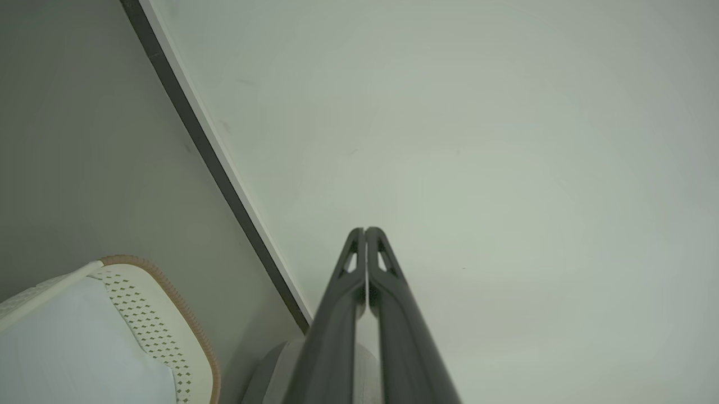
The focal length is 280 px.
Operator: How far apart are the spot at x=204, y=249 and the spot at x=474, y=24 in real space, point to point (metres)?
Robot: 0.754 metres
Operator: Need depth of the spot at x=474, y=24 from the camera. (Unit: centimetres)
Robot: 50.0 centimetres
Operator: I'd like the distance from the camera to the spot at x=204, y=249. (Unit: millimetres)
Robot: 653 millimetres
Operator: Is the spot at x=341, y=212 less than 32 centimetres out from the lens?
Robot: No
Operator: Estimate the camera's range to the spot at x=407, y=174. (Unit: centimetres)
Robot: 66.4 centimetres
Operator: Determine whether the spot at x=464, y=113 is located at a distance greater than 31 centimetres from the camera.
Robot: Yes
